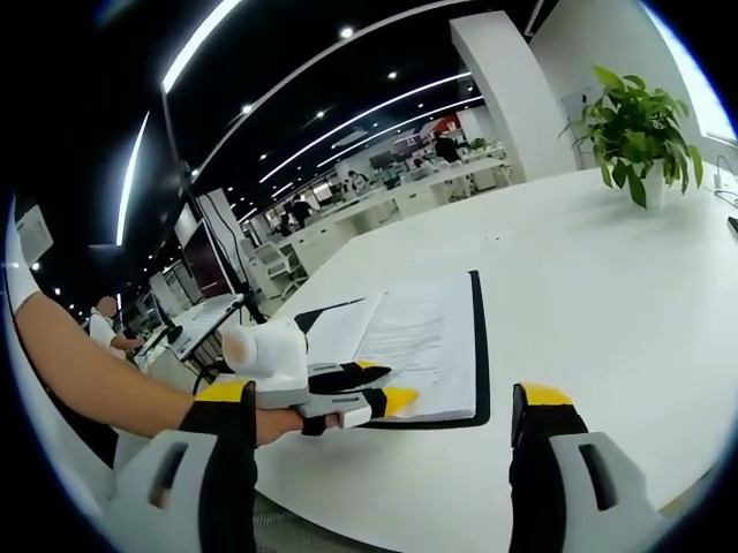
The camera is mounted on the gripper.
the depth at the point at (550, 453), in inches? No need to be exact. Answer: The point at (550, 453) sits about 3 inches away.
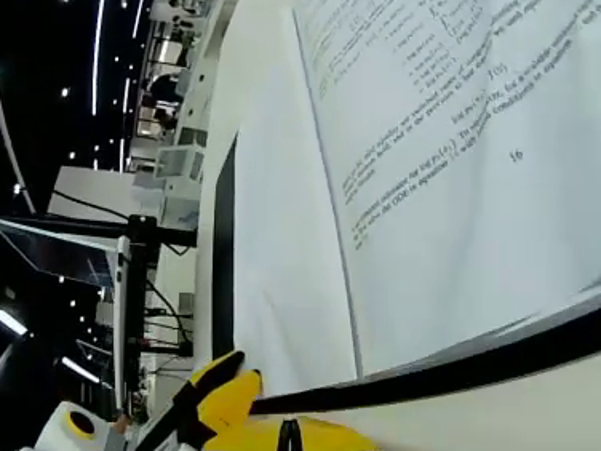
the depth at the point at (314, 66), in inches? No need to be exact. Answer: The point at (314, 66) sits about 8 inches away.
